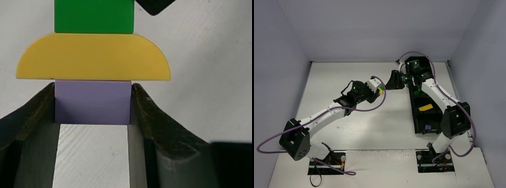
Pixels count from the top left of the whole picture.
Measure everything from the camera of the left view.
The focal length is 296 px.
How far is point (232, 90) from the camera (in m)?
0.311
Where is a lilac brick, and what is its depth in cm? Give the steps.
Position in the image: (93, 101)
Edge pixels: (55, 102), (130, 102)
Span in the image = 130 − 55 = 75 px
Physical span ≈ 3.1 cm
Depth = focal length × physical span ÷ span in the image = 296 × 3.1 ÷ 75 = 12.2 cm
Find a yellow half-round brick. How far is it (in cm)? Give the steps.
Position in the image: (93, 58)
Edge pixels: (21, 56), (165, 58)
Span in the image = √((165 − 21)² + (58 − 56)²) = 144 px
Physical span ≈ 5.7 cm
Depth = focal length × physical span ÷ span in the image = 296 × 5.7 ÷ 144 = 11.7 cm
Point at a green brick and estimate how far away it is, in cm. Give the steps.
Position in the image: (94, 8)
Edge pixels: (54, 8), (133, 8)
Span in the image = 133 − 54 = 79 px
Physical span ≈ 3.0 cm
Depth = focal length × physical span ÷ span in the image = 296 × 3.0 ÷ 79 = 11.2 cm
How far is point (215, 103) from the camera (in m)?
0.309
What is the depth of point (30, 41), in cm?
35.3
